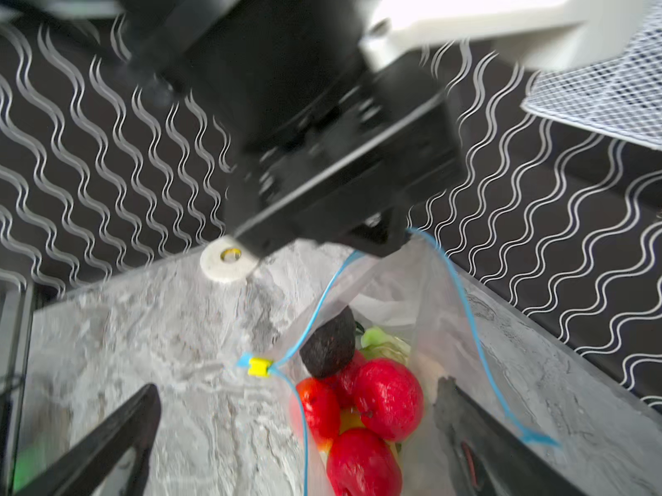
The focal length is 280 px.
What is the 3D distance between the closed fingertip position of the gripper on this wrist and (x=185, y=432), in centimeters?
33.7

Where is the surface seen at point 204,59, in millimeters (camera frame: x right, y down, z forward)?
(-31, -44, 64)

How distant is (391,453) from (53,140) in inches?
22.54

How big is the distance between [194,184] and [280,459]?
46.9 cm

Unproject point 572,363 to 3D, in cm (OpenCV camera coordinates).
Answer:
(35.7, 16.2, 46.9)

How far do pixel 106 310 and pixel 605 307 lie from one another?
78.4cm

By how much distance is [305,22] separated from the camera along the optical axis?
2.68 inches

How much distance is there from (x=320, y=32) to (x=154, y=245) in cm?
61.4

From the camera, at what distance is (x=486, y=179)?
0.53 m

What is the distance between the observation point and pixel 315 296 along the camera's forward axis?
503mm

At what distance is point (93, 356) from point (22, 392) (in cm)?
8.5

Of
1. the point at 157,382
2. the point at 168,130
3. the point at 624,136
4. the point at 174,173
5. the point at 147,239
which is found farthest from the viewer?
the point at 147,239

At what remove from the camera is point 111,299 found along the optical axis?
17.67 inches

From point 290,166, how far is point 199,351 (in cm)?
41.6

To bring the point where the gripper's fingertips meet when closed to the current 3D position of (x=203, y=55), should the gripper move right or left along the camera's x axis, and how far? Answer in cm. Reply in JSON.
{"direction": "left", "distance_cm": 1.8}

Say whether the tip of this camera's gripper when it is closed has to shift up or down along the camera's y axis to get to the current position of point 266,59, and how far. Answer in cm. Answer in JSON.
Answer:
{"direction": "up", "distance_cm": 9.3}

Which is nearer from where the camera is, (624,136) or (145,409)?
(145,409)

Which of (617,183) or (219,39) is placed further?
(617,183)

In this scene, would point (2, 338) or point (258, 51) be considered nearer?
point (258, 51)

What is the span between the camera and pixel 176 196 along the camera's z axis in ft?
1.73

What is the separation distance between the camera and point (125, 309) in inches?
17.28

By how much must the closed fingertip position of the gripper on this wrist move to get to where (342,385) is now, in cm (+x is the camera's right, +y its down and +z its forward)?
(2.2, 7.5, 17.7)

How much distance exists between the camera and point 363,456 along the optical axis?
227 mm

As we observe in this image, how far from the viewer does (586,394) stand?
438 mm

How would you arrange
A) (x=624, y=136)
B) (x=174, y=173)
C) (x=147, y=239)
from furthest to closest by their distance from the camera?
1. (x=147, y=239)
2. (x=174, y=173)
3. (x=624, y=136)

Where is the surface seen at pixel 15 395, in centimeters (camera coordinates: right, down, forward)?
(-42.2, 18.6, 32.7)

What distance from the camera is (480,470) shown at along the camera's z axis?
8.7cm
